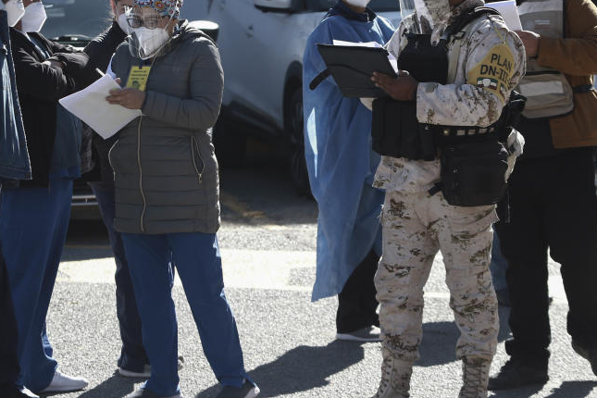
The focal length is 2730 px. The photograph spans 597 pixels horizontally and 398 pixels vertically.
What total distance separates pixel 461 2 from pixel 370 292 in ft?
11.7

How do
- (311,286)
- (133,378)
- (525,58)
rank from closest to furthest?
(525,58), (133,378), (311,286)

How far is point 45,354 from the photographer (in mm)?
11451

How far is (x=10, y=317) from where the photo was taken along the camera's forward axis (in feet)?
35.1

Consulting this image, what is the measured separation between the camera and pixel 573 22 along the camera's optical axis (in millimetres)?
11222

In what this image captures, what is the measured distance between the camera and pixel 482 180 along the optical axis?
9.51 metres

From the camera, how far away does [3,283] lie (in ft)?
35.0

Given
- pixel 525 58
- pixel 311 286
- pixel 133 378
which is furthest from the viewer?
pixel 311 286

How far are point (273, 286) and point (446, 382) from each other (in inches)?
142

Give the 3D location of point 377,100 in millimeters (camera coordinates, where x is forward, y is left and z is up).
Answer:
(10036, -290, 363)

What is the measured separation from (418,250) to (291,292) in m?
4.64

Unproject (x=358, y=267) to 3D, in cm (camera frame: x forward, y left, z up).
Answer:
(1322, -29, -33)

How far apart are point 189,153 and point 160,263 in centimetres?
52

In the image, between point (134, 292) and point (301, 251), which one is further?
point (301, 251)

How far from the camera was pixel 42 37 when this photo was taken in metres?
11.3

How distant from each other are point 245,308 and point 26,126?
132 inches

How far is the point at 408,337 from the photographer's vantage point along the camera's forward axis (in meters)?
10.3

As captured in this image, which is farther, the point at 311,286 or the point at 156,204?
the point at 311,286

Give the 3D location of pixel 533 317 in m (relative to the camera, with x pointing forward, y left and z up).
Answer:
(11.54, -0.99, -0.50)

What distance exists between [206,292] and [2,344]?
0.83 m

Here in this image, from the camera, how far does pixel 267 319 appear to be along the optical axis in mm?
13641

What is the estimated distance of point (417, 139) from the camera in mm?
9757

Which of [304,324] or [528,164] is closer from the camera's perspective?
[528,164]
